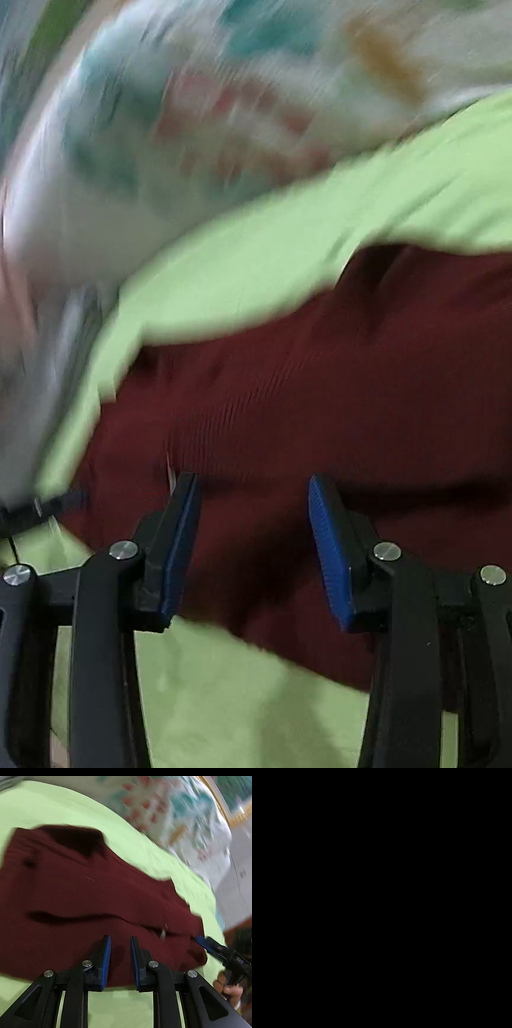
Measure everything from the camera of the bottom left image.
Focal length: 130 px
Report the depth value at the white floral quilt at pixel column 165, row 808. 35.6 cm
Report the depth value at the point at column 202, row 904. 57.6 cm
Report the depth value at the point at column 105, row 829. 28.9 cm
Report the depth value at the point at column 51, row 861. 13.7 cm
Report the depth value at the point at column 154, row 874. 37.1 cm
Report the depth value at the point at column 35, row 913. 11.1 cm
